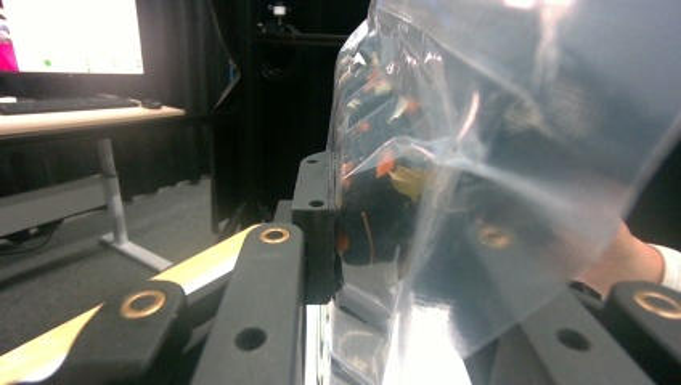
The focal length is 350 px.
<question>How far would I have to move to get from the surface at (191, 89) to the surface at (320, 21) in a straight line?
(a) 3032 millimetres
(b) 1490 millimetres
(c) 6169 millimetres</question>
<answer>b</answer>
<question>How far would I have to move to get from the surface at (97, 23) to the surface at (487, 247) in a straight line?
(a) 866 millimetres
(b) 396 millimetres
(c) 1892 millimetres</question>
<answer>c</answer>
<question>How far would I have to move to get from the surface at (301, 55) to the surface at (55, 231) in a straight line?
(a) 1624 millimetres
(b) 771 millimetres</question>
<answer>a</answer>
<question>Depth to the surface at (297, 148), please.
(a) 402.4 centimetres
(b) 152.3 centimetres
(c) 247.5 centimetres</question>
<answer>b</answer>
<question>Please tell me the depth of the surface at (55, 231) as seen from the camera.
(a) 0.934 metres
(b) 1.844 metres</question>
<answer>b</answer>
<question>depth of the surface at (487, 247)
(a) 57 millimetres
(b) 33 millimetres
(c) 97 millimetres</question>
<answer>a</answer>
